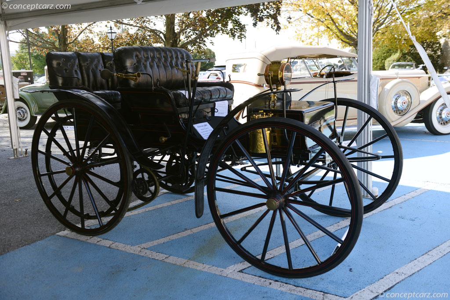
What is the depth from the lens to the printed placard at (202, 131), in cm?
308.0
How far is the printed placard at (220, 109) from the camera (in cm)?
360.4
